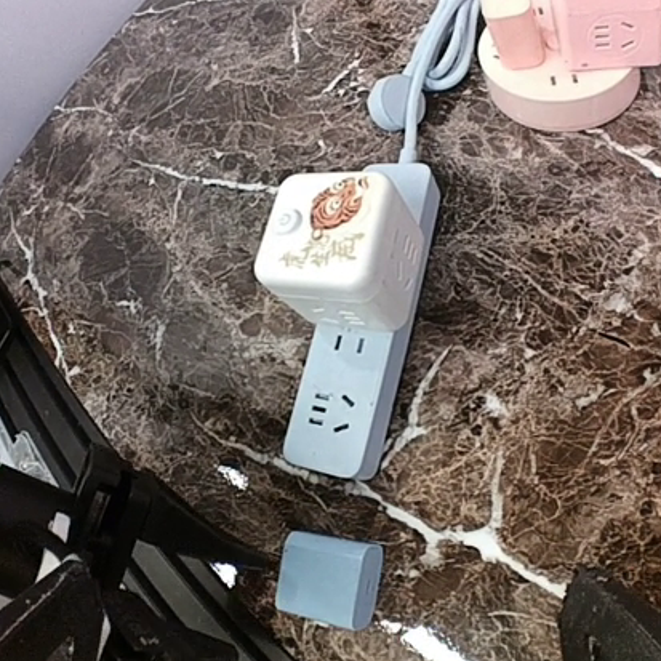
Would a 8 centimeters advance of the TCP along its approach vector fall short of the light-blue power strip? Return a boolean. true
In the camera's picture, would you move the gripper up or down to point at the white plug cube at pixel <340, 252>? Up, in its own frame.
From the jaws, how far left or right is the light-blue power strip? 0.3 centimeters right, roughly.
what's the forward distance to the white plug cube at pixel <340, 252> from the fingertips along the approach axis Roughly 15.1 centimeters ahead of the tips.
